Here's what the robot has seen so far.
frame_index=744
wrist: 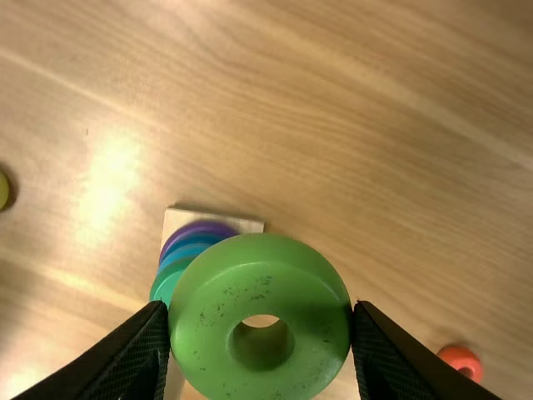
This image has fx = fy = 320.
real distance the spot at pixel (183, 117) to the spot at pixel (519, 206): 12.6 inches
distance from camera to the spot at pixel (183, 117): 10.8 inches
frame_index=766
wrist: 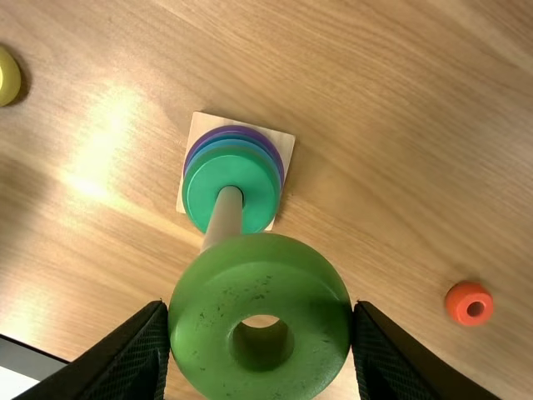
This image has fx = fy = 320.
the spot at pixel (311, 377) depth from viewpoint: 3.5 inches
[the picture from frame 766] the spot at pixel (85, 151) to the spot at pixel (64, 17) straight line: 4.0 inches
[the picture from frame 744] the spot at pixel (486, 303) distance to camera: 12.5 inches
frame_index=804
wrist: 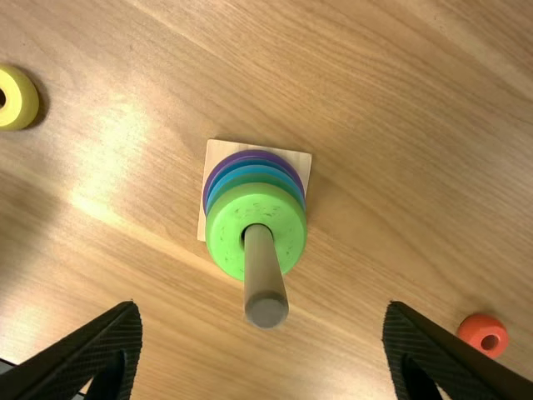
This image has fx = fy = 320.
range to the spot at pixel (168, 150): 10.6 inches
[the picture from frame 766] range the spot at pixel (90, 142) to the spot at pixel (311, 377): 10.3 inches
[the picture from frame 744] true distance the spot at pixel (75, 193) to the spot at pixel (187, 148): 4.2 inches
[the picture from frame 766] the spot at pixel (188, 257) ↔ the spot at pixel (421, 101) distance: 9.8 inches
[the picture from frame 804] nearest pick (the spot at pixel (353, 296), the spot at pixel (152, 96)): the spot at pixel (152, 96)
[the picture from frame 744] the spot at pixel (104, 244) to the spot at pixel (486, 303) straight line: 14.6 inches
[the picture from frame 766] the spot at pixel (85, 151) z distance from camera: 10.7 inches
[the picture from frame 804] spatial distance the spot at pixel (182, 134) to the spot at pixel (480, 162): 10.3 inches
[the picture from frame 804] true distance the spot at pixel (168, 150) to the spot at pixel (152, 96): 1.8 inches
